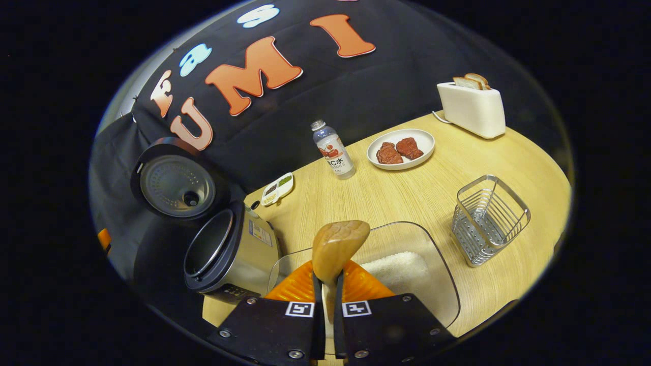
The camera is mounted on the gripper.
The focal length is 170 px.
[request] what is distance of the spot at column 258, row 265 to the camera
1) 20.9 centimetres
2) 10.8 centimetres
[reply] 1
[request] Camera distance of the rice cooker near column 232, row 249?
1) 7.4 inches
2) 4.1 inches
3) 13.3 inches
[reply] 1
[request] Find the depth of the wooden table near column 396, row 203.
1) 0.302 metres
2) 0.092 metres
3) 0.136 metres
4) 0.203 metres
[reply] 1
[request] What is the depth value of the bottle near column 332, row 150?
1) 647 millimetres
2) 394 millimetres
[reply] 2
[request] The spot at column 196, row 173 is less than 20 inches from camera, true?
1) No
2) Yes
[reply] 2
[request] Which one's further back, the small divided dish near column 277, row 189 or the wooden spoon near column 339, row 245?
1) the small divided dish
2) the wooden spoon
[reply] 1
